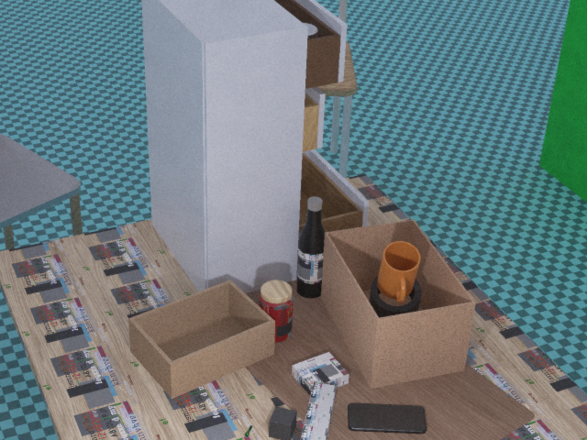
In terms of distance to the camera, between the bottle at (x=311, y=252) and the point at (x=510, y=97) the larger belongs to the point at (x=510, y=97).
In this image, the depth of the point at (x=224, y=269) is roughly 7.2 ft.
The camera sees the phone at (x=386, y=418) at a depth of 6.4 ft.
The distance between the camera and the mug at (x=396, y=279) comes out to 6.7 ft.
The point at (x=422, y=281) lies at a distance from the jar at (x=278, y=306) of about 1.1 ft.
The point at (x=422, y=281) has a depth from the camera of 7.3 ft.
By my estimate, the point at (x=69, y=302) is 7.3 ft from the camera.
